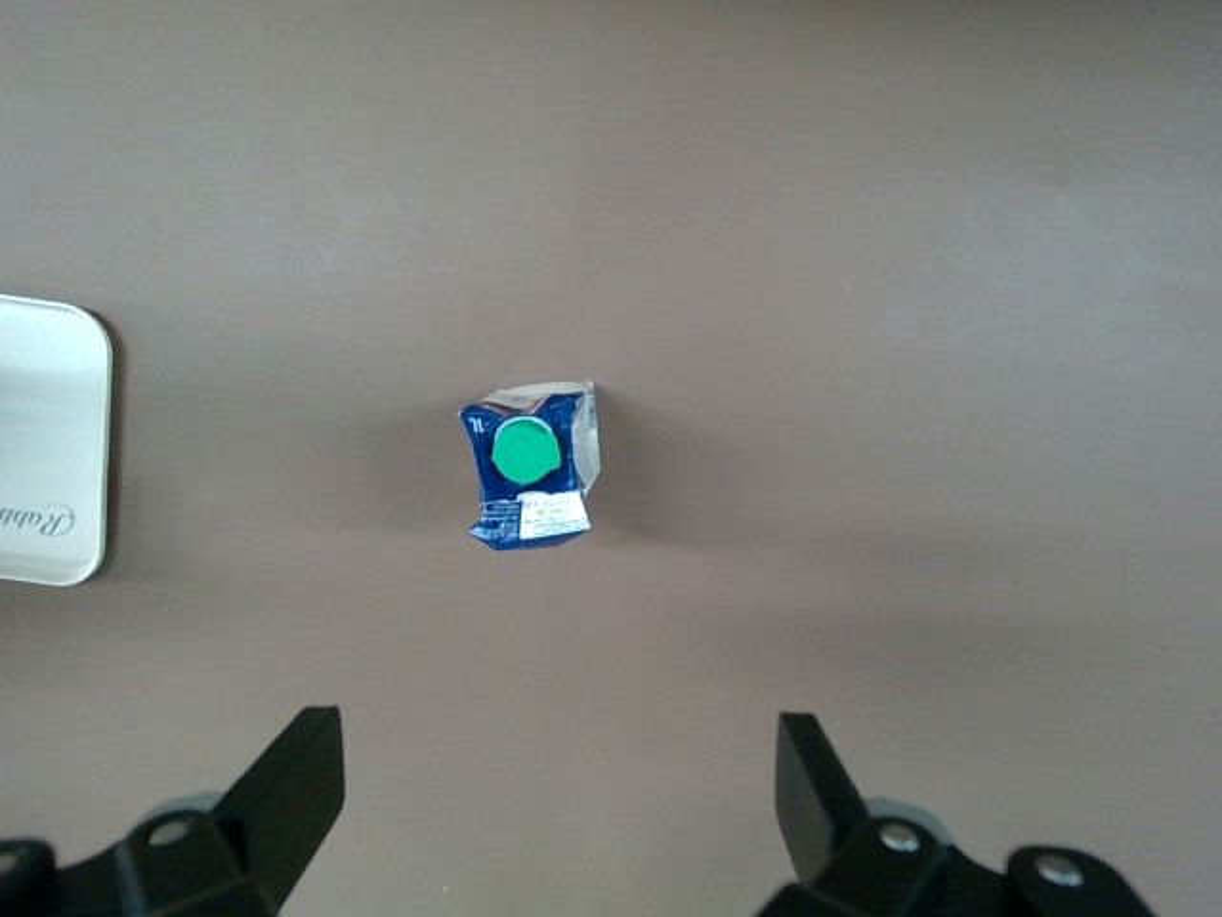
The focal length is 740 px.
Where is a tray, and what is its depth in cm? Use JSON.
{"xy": [48, 436], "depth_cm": 56.7}
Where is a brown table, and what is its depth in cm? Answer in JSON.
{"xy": [917, 287], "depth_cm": 55.2}
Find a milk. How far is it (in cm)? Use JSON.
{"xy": [529, 469], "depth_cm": 37.2}
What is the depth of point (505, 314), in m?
0.56
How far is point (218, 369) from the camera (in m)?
0.56
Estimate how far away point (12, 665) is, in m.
0.60
